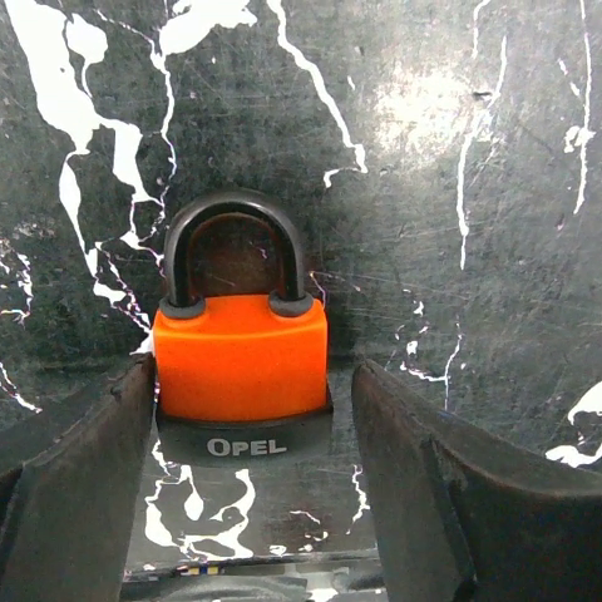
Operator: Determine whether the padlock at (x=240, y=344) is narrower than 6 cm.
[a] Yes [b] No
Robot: [a] Yes
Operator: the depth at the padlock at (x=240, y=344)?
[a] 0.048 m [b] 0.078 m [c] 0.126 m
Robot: [c] 0.126 m
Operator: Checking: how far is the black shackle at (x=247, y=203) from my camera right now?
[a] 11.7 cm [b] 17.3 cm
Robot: [a] 11.7 cm
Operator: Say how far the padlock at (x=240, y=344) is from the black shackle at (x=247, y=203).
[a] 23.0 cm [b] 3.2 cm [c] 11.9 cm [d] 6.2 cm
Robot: [b] 3.2 cm
